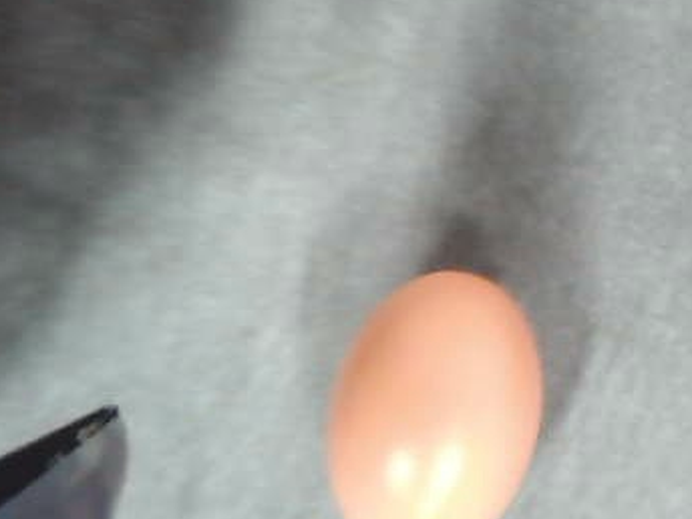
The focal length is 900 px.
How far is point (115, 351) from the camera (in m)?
0.21
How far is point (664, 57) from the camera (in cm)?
21.0
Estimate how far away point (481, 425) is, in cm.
17.4
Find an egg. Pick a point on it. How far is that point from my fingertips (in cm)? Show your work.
Where the fingertips would meet: at (455, 433), depth: about 13.4 cm
Egg: at (437, 393), depth: about 17.3 cm
Ahead = object depth - fingertip depth = 17.3 - 13.4 = 3.9 cm
Right of the fingertips: about -0.4 cm
Down from the fingertips: about 0.0 cm
Distance = sqrt(ahead^2 + right^2 + down^2) = sqrt(3.9^2 + (-0.4)^2 + 0.0^2) = 3.9 cm
